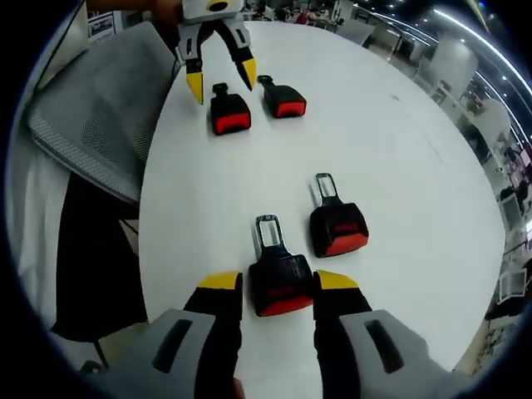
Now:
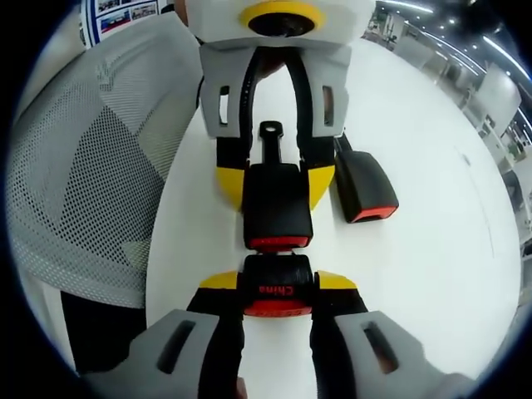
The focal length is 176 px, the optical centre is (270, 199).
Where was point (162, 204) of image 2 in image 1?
[156, 135]
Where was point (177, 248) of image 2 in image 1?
[167, 152]
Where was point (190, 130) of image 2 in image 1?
[170, 98]
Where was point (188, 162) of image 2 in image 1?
[171, 113]
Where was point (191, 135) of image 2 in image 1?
[171, 101]
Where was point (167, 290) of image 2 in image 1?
[159, 176]
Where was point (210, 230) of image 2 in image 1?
[189, 138]
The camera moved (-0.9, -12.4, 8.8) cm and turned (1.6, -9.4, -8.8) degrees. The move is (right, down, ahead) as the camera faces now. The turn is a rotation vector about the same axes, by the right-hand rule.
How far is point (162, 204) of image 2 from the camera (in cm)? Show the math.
In image 1: (156, 135)
Lens distortion: too large to triangulate
Depth: about 16.4 cm
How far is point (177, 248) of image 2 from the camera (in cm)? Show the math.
In image 1: (167, 152)
Lens distortion: too large to triangulate
Depth: about 14.3 cm
